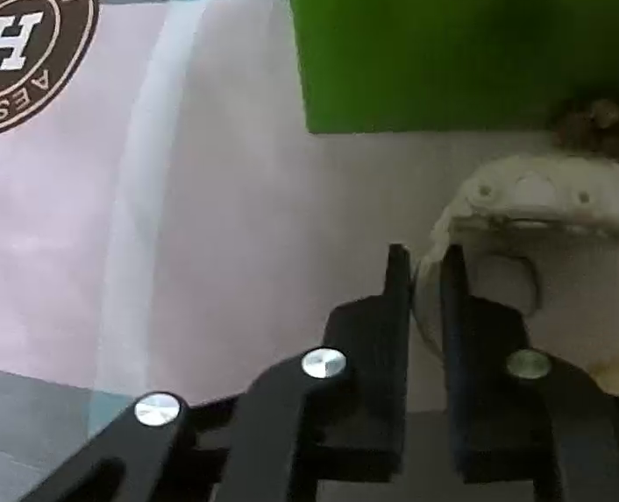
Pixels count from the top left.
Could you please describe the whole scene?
A black two-fingered gripper reaches over a pale, pinkish surface with a lighter band running across it. Between its fingers is part of a curved, cream-white object, and a bright green object with straight edges sits beyond it. Part of a round brown emblem with white lettering shows in the upper left corner.
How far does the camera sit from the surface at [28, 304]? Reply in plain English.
From where the picture was taken, the surface at [28, 304] is about 0.146 meters away.
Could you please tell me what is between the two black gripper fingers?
Part of the curved, cream-white object is between the gripper fingers.
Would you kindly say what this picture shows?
The picture shows a black robotic gripper with its fingers on either side of part of a curved, cream-white object, near a bright green object on a pale surface.
